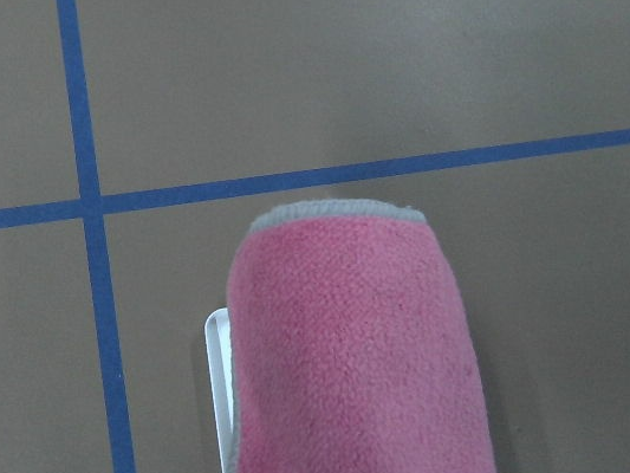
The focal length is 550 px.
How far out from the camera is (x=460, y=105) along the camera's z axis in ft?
1.114

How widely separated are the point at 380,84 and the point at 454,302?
18.4 cm

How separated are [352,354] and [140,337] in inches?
6.04

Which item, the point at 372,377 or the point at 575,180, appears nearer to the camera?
the point at 372,377

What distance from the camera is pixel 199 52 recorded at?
1.033 feet

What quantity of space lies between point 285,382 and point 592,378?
0.231 metres

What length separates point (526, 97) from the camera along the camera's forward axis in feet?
1.147

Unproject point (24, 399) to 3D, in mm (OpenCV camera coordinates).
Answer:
(-139, 78, 262)

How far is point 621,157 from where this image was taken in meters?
0.354

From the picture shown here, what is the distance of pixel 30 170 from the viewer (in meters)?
0.284

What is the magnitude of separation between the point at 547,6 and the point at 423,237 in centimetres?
26.4

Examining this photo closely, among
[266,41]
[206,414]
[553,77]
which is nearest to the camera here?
[206,414]

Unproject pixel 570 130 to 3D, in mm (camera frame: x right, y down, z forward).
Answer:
(162, -67, 351)

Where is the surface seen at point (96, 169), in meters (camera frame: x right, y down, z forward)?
(-0.116, -0.035, 0.290)

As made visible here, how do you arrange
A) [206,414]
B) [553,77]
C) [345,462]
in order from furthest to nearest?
[553,77]
[206,414]
[345,462]

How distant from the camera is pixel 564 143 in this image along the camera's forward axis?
348 mm

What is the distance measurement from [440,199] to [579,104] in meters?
0.120

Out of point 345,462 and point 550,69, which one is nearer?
point 345,462

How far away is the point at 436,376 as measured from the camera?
17.0 cm

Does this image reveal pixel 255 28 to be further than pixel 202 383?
Yes

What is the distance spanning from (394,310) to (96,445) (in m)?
0.179

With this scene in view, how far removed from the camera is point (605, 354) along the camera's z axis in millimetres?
323

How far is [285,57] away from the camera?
1.063 ft
